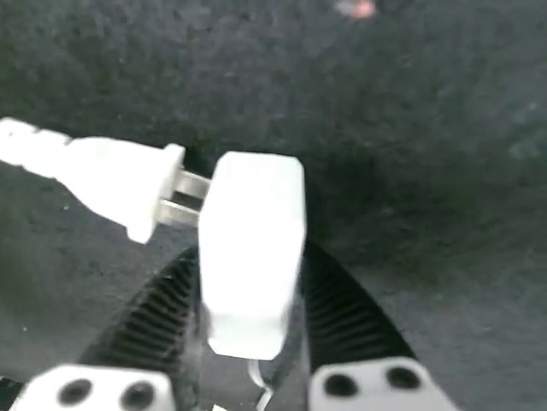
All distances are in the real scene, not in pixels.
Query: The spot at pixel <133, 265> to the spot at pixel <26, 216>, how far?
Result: roughly 4.5 cm
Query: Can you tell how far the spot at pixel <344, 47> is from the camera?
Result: roughly 8.7 cm
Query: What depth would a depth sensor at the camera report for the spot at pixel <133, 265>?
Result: roughly 16.3 cm
